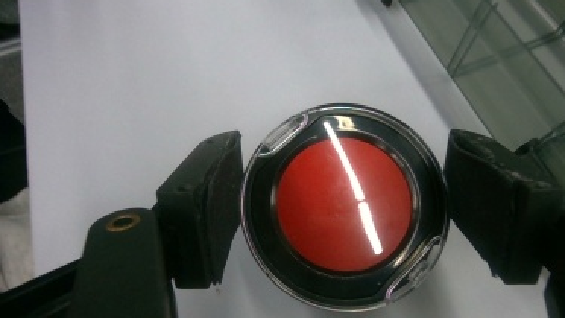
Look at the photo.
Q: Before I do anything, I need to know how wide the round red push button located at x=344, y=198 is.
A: 3.5 centimeters
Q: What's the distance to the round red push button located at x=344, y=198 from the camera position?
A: 8.8 centimeters
